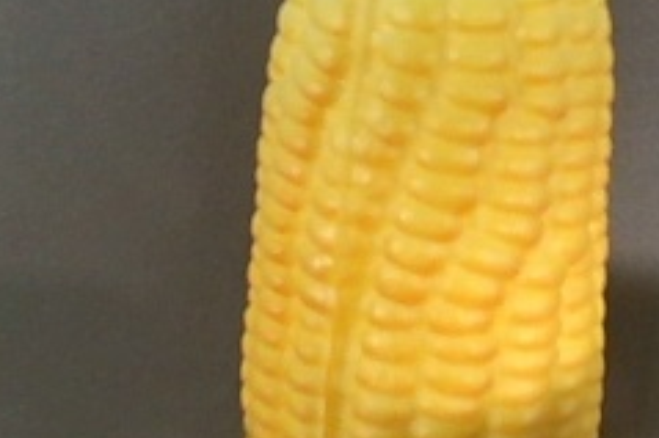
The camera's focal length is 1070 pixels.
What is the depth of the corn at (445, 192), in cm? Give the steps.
Actual size: about 4.0 cm
Edges: (257, 186), (607, 198)
Apparent size = sqrt((607 - 257)^2 + (198 - 186)^2) = 350 px
Depth = focal length * actual size / apparent size = 1070 * 4.0 / 350 = 12.2 cm
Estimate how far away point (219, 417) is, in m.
0.17
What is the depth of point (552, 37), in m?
0.11
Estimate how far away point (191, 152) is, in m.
0.16
